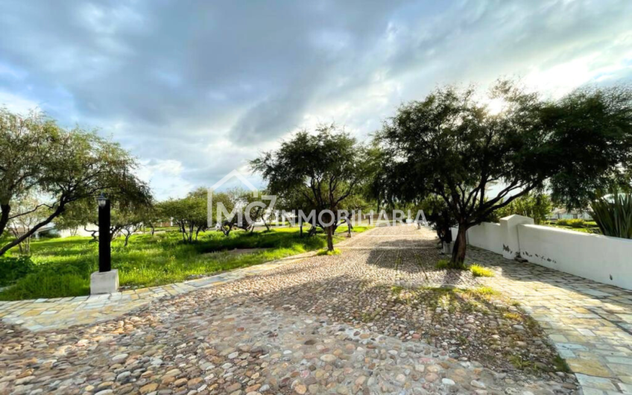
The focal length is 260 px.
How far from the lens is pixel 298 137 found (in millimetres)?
12727

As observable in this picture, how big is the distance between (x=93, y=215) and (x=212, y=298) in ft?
48.8

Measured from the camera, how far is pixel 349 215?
2270 centimetres

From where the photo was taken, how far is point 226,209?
2298cm

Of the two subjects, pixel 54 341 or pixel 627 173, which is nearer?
pixel 54 341

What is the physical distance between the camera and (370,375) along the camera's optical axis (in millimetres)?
2789

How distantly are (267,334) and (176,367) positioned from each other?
4.03 feet

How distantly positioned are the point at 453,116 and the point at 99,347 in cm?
942

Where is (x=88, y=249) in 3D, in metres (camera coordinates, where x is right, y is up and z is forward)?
(-14.68, -3.34, 16.69)

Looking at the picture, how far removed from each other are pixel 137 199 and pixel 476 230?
16544mm

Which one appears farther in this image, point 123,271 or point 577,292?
point 123,271

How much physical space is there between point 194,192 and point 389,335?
2542 cm

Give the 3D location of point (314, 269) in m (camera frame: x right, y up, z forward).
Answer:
(-0.07, -2.62, 9.43)

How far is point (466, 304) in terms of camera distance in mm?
4855

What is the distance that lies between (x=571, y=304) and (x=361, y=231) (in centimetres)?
2785

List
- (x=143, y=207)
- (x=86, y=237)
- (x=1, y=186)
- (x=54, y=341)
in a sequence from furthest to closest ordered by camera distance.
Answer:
(x=86, y=237)
(x=143, y=207)
(x=1, y=186)
(x=54, y=341)

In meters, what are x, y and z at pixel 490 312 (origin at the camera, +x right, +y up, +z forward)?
(2.97, -1.97, 4.42)

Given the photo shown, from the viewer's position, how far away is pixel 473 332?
3688mm

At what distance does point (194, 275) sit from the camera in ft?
28.6

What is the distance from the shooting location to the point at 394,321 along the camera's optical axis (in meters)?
4.20

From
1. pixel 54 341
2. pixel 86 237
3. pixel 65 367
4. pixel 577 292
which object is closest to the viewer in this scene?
pixel 65 367

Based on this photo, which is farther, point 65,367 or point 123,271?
point 123,271

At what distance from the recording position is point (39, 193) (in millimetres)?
8891
